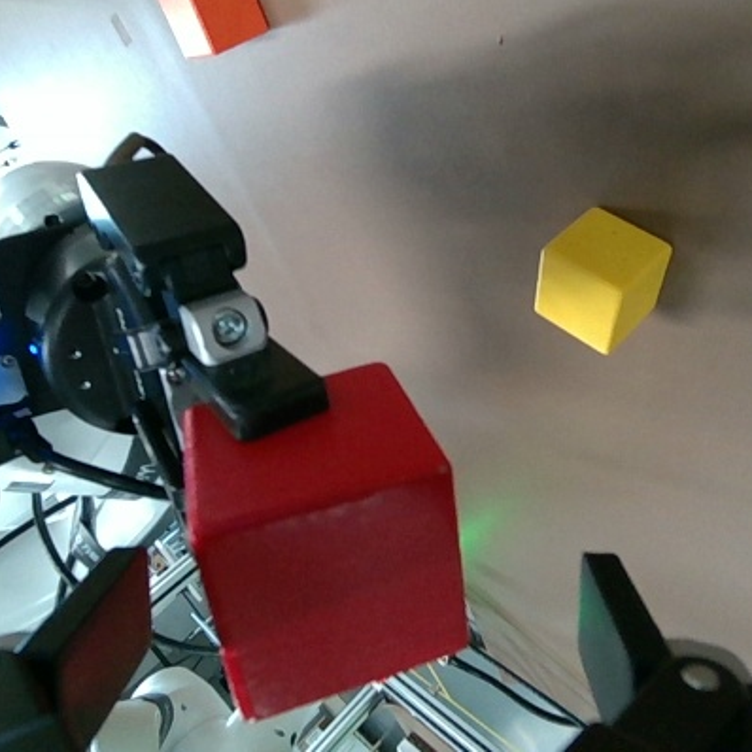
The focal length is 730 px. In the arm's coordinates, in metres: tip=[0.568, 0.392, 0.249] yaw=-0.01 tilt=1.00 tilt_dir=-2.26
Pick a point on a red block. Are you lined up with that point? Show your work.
Red block: at (322, 520)
Where the gripper would land if it went straight down: (372, 567)
Gap right in the image: about -0.006 m
Gap up in the image: about 0.024 m
Image right, in the arm's axes = (cos(yaw), sin(yaw)) = (cos(-0.01), sin(-0.01)) = (1.000, -0.010)
Image up, in the arm's axes = (-sin(yaw), cos(yaw)) = (0.010, 1.000)
Move = gap right * image right + gap up * image up = -0.006 * (1.000, -0.010) + 0.024 * (0.010, 1.000) = (-0.006, 0.024) m
Goal = tip + move = (0.568, 0.392) + (-0.006, 0.024) = (0.562, 0.416) m
Length of the move = sqrt((-0.006)^2 + 0.024^2) = 0.025 m
Lined up (within 0.02 m)? 0.025 >= 0.02, so no
